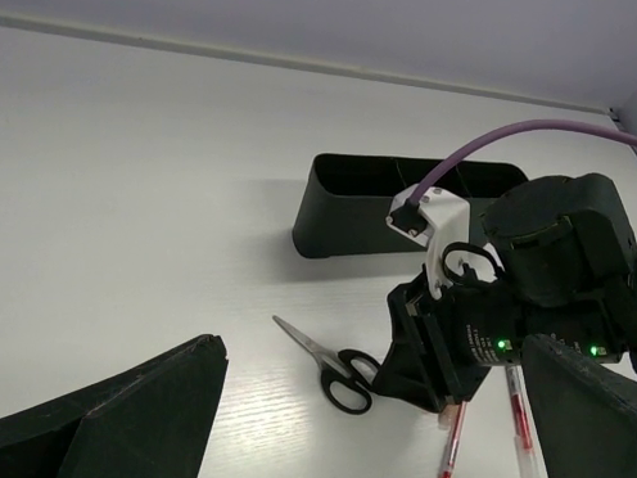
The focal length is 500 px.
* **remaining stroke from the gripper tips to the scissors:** 13.9 centimetres
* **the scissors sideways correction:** left by 4.0 centimetres
